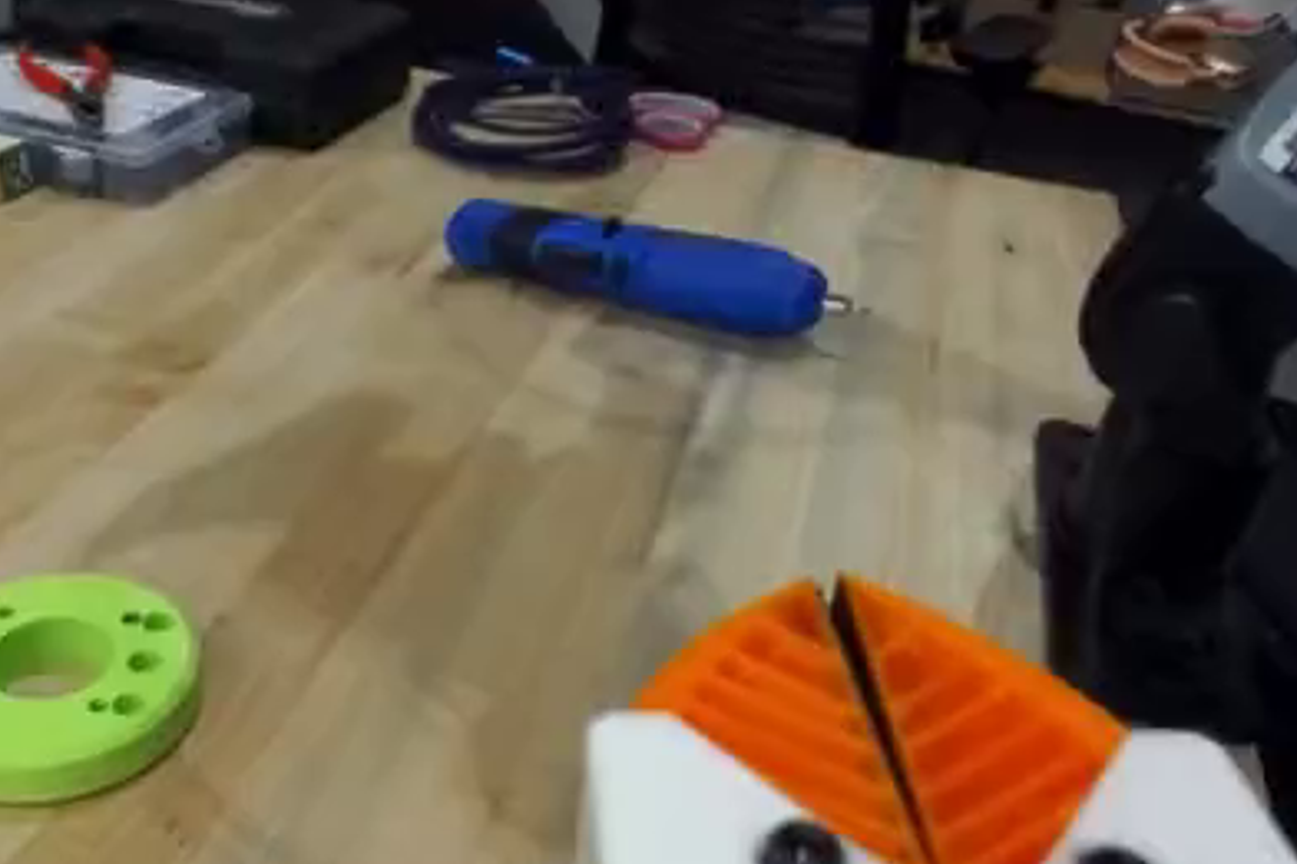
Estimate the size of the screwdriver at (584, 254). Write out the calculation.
True size ≈ 20.7 cm
Edges: (447, 227), (830, 304)
Apparent size = sqrt((830 - 447)^2 + (304 - 227)^2) = 391 px
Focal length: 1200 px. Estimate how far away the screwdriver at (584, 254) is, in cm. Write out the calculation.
Depth = focal length * true size / apparent size = 1200 * 20.7 / 391 = 63.5 cm
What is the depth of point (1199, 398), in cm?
39.7
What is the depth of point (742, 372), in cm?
60.4
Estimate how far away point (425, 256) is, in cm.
67.8
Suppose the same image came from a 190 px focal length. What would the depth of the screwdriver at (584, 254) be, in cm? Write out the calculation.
Depth = focal length * true size / apparent size = 190 * 20.7 / 391 = 10.1 cm
